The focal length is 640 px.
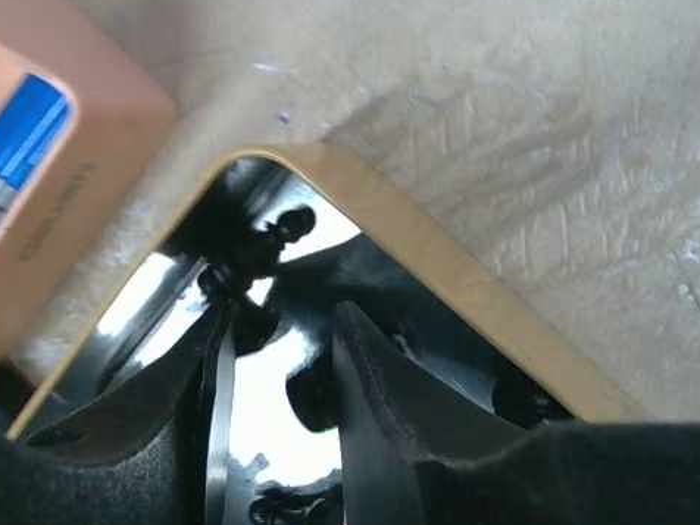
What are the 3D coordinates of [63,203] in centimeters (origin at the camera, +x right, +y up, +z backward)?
(-6.6, 1.4, -14.2)

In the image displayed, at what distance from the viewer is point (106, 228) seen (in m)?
0.170

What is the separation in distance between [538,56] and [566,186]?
0.028 metres

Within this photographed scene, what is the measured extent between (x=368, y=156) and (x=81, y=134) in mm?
64

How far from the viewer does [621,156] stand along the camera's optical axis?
0.140m

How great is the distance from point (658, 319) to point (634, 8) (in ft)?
0.215

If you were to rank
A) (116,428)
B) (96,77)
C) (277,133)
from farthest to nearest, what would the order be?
(277,133) → (96,77) → (116,428)

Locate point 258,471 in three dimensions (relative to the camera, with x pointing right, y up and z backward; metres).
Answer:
(-0.025, -0.056, -0.170)

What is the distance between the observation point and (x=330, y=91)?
15.1cm

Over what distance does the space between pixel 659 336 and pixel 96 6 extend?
0.157m

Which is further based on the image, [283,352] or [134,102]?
[283,352]

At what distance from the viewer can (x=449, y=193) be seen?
0.149 metres

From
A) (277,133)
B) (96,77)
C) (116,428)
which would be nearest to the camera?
(116,428)

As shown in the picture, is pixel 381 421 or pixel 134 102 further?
pixel 134 102

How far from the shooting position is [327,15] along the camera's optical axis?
0.484 ft

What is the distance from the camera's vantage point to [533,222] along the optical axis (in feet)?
0.480

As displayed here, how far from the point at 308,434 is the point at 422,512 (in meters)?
0.118

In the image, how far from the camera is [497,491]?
4.3 centimetres

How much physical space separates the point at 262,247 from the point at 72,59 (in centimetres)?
5.9

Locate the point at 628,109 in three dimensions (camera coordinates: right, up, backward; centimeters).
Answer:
(5.8, 3.2, -13.8)

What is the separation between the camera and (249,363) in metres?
0.164

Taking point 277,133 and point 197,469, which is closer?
point 197,469

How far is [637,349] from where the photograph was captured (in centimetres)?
14.7
